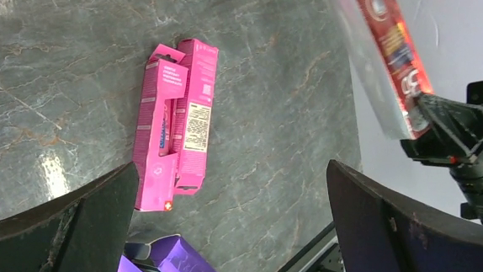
What is the distance between the camera and the pink toothpaste box at (166, 77)? Tell me briefly. Answer: It's 35.3 cm away.
left or right for the pink toothpaste box at (166, 77)
Tell me briefly. Answer: It's left for the pink toothpaste box at (166, 77).
